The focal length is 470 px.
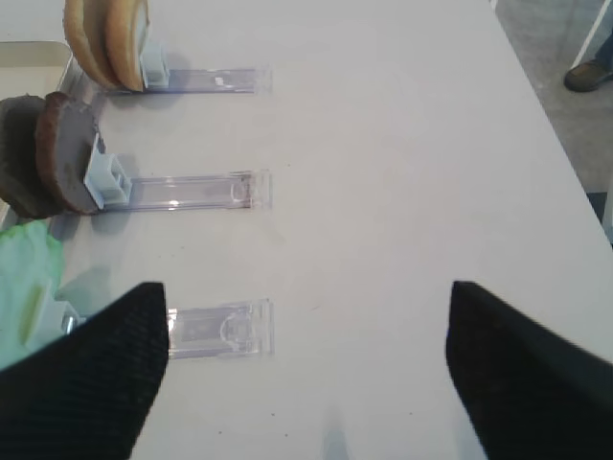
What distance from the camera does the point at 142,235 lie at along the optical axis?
1.107 ft

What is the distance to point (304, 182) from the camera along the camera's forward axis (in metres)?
0.38

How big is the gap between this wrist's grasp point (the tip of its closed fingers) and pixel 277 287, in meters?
0.20

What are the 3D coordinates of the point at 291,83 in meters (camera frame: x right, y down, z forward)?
(-0.017, -0.128, 0.455)

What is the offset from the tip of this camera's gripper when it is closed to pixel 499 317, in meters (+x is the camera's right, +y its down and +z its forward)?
(0.040, -0.004, -0.025)

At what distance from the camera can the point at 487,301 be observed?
0.346 ft

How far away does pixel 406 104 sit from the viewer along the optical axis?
0.45 meters

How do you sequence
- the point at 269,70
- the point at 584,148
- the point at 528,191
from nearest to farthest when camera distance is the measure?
the point at 528,191 < the point at 269,70 < the point at 584,148

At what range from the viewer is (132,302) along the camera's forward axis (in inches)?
4.07

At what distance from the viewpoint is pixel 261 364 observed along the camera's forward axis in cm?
28.7

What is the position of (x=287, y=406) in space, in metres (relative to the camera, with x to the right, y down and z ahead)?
(-0.012, 0.112, 0.274)

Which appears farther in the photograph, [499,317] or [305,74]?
[305,74]

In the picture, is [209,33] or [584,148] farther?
[584,148]

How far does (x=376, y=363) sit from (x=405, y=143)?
0.20 meters

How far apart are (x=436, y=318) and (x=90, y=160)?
25.3 cm

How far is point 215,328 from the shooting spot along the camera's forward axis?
0.981 feet

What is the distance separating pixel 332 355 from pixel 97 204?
190 millimetres

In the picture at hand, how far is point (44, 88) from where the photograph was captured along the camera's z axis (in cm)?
42.4

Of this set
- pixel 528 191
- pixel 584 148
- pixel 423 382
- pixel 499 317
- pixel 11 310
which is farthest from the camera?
pixel 584 148

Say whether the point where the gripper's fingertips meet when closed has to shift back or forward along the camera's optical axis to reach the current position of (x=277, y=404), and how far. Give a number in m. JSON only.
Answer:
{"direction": "forward", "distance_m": 0.152}

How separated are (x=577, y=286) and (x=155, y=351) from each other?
0.32 meters

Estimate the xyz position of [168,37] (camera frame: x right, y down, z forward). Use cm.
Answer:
(-14.6, -18.4, 48.8)

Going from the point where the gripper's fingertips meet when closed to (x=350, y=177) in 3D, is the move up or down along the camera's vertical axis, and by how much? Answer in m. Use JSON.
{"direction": "up", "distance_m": 0.056}

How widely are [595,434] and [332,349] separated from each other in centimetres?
23.7

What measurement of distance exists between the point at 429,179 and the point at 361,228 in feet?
0.26

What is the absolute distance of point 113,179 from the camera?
12.89 inches

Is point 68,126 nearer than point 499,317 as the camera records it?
No
